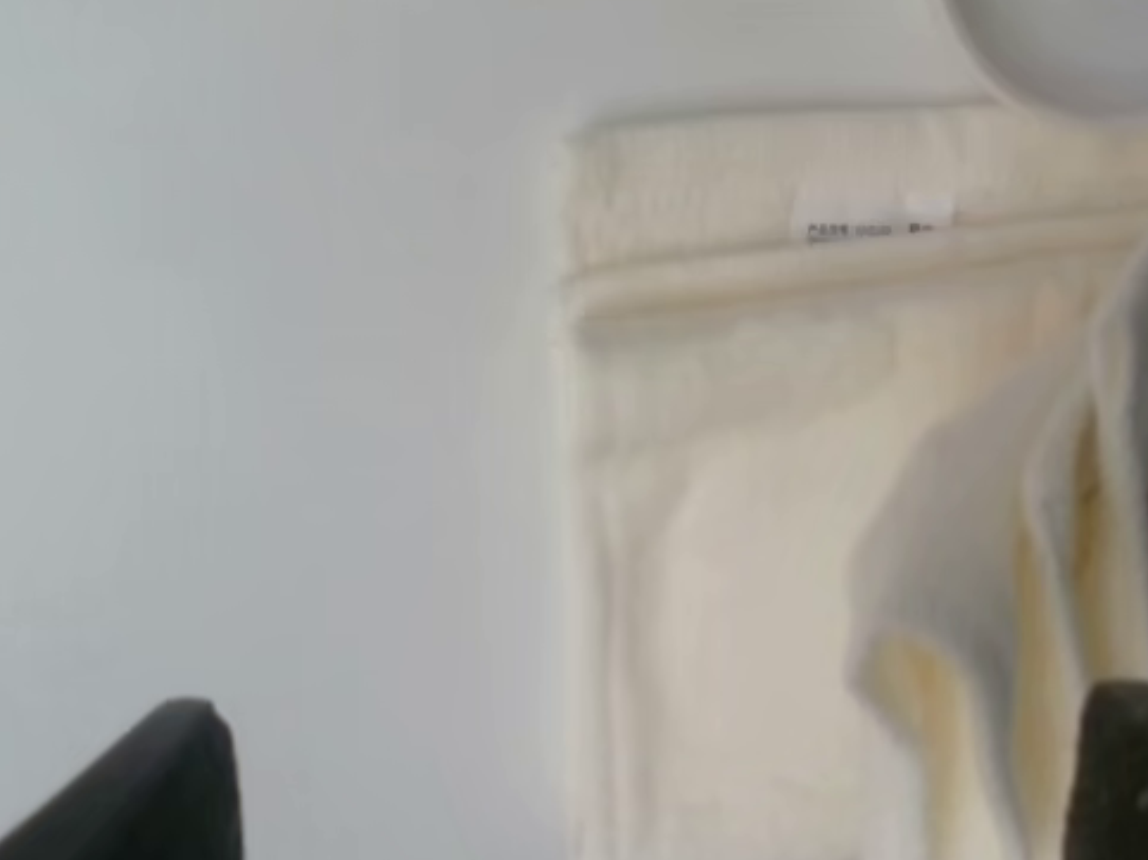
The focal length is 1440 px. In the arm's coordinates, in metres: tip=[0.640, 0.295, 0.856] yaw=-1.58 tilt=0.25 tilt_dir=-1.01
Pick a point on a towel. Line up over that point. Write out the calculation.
Towel: pixel (752, 535)
Spot straight below the gripper: (460, 383)
Offset right in the image ≈ 0.051 m
Offset up in the image ≈ -0.031 m
Image right, in the arm's axes = (cos(yaw), sin(yaw)) = (cos(-1.58), sin(-1.58)) = (-0.009, -1.000)
Image up, in the arm's axes = (-sin(yaw), cos(yaw)) = (1.000, -0.009)
Move = offset right · image right + offset up · image up = 0.051 · (-0.009, -1.000) + (-0.031) · (1.000, -0.009) = (-0.031, -0.051) m
Goal = tip + move = (0.640, 0.295) + (-0.031, -0.051) = (0.609, 0.244) m
Distance to move = √((-0.031)² + (-0.051)²) = 0.060 m
Already lined up (within 0.02 m)? 0.060 ≥ 0.02, so no
